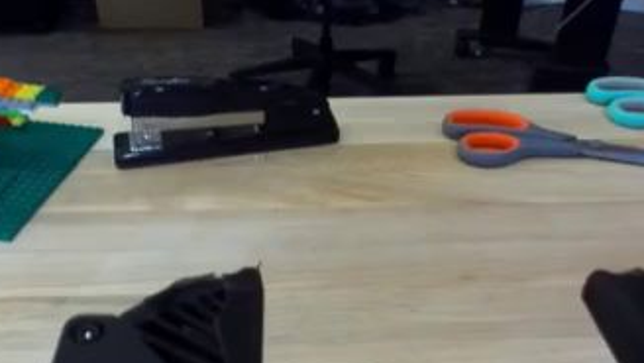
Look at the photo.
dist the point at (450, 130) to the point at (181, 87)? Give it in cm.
About 22.5 centimeters apart.
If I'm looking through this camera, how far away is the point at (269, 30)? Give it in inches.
The depth is 126.7 inches.
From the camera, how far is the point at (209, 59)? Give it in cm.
Roughly 294.7 centimeters.
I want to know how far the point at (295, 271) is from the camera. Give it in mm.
Maybe 459 millimeters.
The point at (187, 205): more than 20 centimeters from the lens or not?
yes
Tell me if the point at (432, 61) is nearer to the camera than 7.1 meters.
yes
